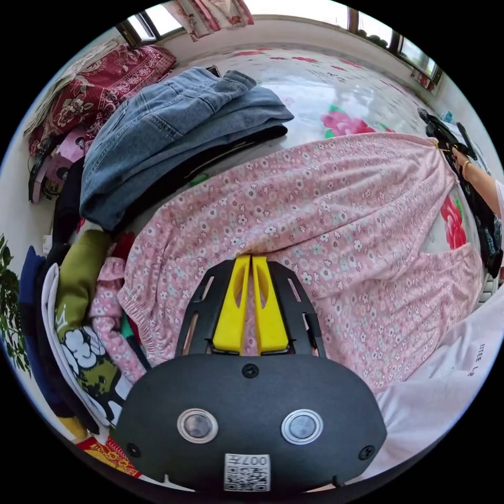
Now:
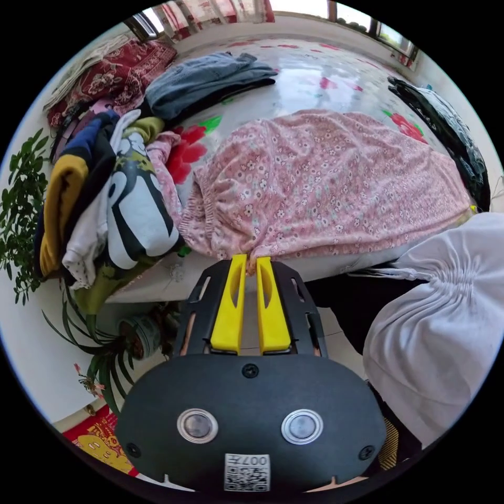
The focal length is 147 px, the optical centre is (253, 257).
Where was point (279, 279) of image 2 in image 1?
on the gripper
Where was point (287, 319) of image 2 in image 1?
on the gripper
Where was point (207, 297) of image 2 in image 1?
on the gripper
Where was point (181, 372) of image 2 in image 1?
on the gripper
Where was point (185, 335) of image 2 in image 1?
on the gripper
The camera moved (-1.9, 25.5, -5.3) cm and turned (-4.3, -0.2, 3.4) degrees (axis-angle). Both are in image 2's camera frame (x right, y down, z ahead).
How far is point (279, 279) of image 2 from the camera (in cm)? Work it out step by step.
Same point in image 1: it moves with the camera, so can't triangulate
Depth ~ 9.6 cm
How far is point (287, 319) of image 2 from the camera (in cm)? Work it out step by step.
Same point in image 1: it moves with the camera, so can't triangulate
Depth ~ 7.2 cm
